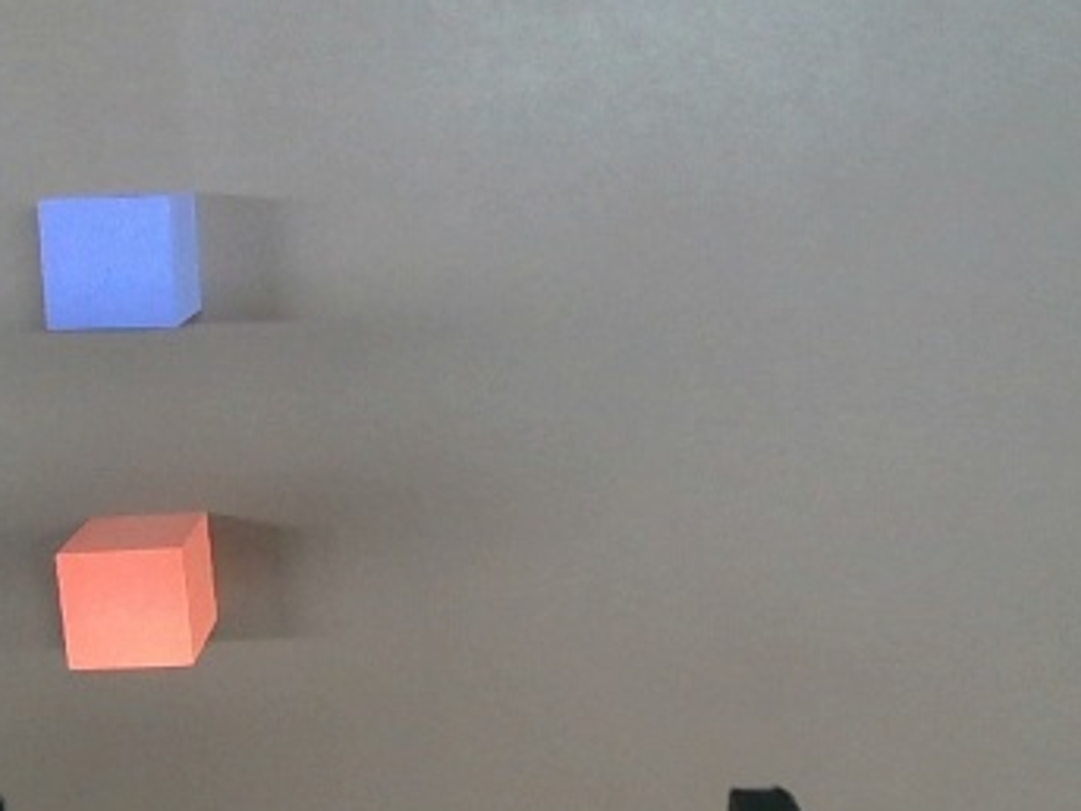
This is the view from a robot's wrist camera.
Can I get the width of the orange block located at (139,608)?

roughly 7.5 centimetres

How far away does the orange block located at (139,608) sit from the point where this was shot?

Depth: 58.4 centimetres.

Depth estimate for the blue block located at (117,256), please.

About 55.4 centimetres from the camera.

